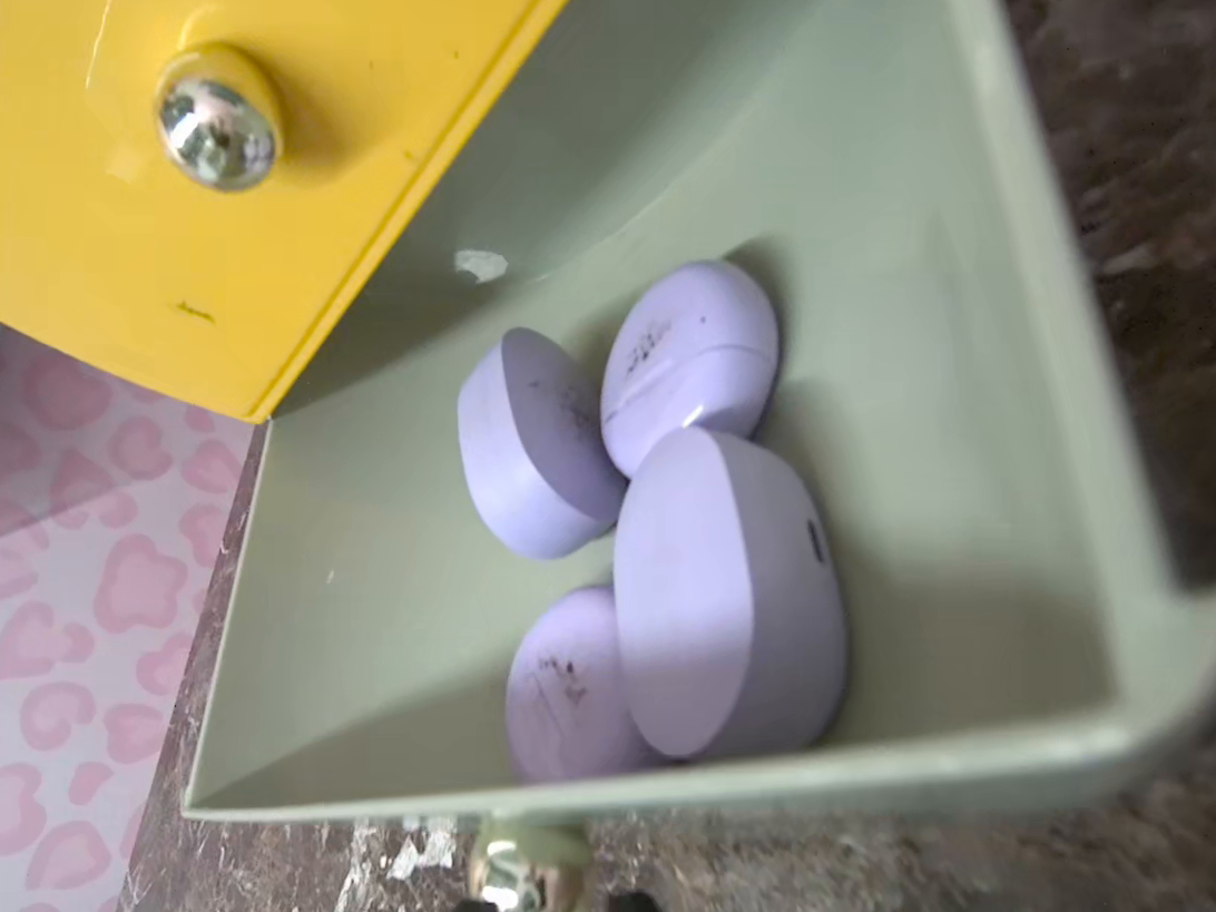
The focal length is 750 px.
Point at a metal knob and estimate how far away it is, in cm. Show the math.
Location: (216, 107)
Opposite edges: (159, 128), (279, 110)
Size in pixels = √((279 − 159)² + (128 − 110)²) = 121 px
Physical size ≈ 2.0 cm
Distance = focal length × physical size ÷ size in pixels = 750 × 2.0 ÷ 121 = 12.4 cm
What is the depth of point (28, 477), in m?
0.69
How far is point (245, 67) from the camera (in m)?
0.13
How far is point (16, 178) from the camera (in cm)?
15.5
